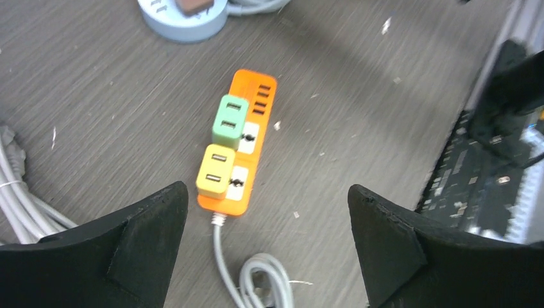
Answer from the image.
Scanning the photo bottom row first and moving up, which gets encountered later, the green plug located at (229, 122) or the round blue socket?
A. the round blue socket
B. the green plug
Answer: A. the round blue socket
Suppose the image is rotated 180 degrees. Which of the orange power strip or the yellow plug located at (218, 160) would end up nearer the bottom edge?
A. the orange power strip
B. the yellow plug
Answer: A. the orange power strip
Which image half, left or right, should the arm drop a lid in so it shares a side with the round blue socket?
A. right
B. left
Answer: B. left
